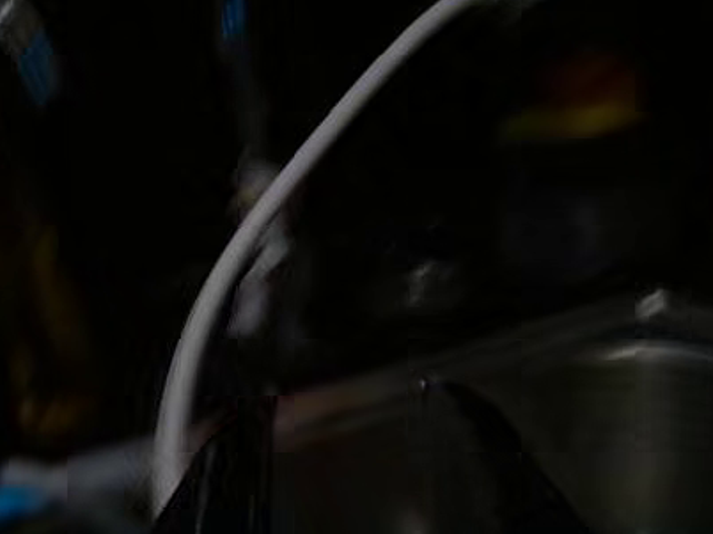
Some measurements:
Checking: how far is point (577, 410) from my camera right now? 19.8 inches
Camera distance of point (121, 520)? 16.1 inches
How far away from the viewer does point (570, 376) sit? 19.7 inches
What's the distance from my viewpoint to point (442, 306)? 21.5 inches
